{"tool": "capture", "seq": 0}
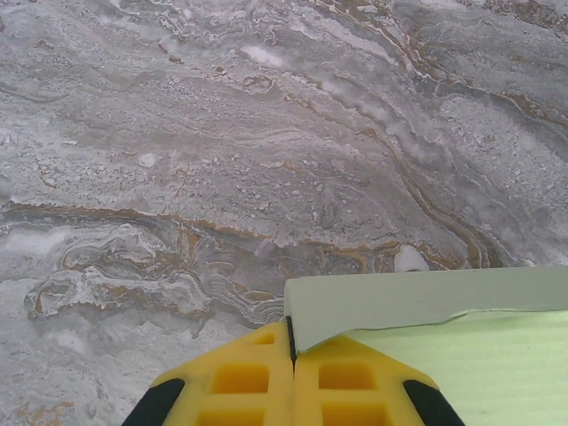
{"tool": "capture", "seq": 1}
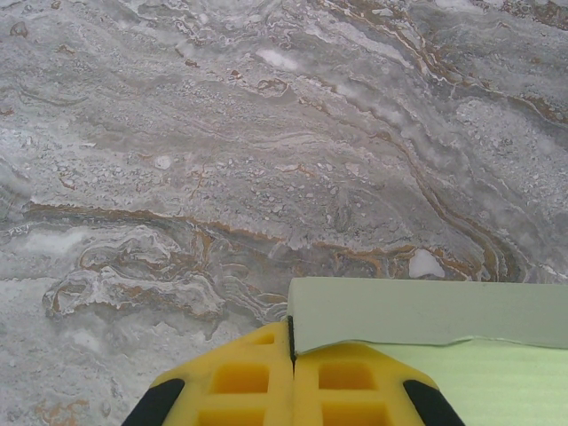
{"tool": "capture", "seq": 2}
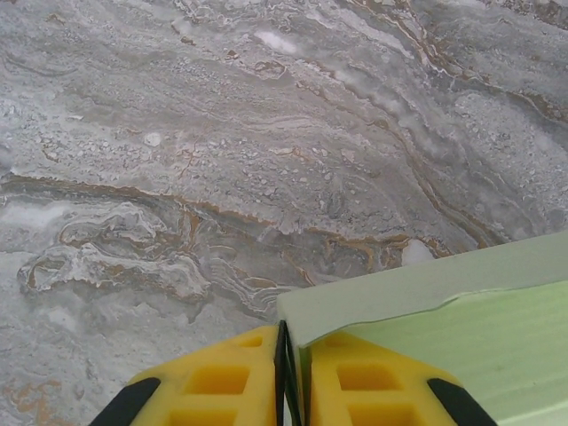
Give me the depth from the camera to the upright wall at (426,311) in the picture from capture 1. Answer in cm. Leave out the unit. 9.0
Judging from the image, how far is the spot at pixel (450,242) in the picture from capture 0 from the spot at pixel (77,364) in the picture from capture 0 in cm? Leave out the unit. 22.9
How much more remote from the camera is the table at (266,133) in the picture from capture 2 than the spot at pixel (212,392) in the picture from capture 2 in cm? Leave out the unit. 16.0
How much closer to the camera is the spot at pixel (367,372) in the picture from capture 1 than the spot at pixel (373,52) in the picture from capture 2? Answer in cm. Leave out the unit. 18.8
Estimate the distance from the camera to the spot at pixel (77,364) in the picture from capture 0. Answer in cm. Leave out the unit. 18.8
